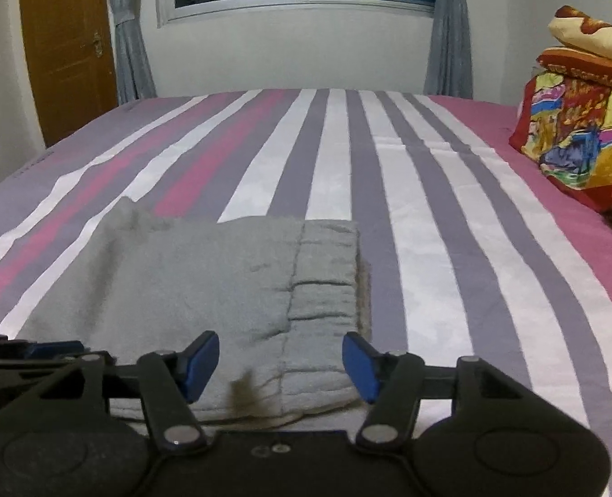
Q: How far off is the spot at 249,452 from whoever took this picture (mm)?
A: 51 mm.
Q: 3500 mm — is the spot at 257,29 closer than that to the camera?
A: Yes.
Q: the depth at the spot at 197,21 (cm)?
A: 157.4 cm.
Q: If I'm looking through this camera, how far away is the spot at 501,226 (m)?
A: 0.384 m.
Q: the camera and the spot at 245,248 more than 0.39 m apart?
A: No.
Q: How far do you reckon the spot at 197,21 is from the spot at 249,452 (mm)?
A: 2152 mm.
